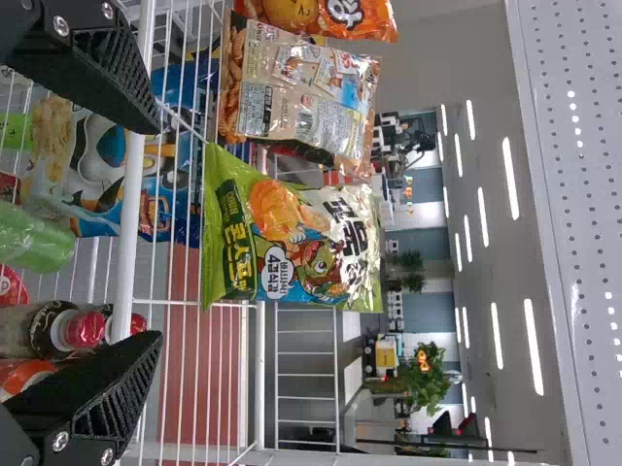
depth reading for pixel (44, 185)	47.0 cm
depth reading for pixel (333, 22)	50.6 cm
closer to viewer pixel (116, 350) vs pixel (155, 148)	pixel (116, 350)
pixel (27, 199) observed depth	47.4 cm
